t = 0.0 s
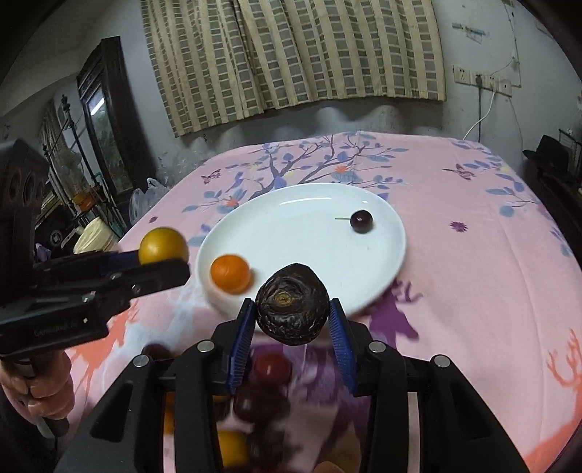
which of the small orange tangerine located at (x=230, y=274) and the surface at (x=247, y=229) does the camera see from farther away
The surface at (x=247, y=229).
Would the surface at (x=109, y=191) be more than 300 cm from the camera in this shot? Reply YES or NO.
NO.
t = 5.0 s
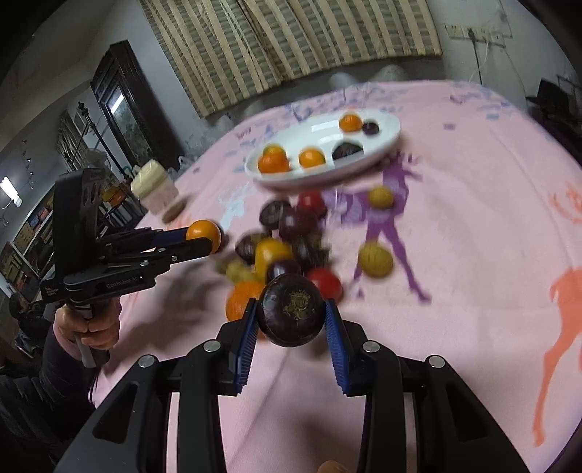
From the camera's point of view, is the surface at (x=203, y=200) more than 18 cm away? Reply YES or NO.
YES.
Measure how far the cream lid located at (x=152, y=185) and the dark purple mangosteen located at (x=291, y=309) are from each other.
Roughly 39.1 cm.
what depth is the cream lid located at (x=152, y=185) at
Roughly 35.4 cm.
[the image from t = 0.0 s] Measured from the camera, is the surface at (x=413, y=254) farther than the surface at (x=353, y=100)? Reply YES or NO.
NO.
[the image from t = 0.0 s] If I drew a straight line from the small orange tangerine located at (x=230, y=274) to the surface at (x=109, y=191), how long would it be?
Roughly 200.5 cm.
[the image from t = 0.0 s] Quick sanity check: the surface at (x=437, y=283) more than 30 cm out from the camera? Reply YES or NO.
NO.
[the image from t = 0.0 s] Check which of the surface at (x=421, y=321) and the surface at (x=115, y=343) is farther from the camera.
The surface at (x=115, y=343).
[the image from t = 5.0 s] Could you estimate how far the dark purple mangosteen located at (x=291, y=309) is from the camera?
Roughly 10.7 cm.
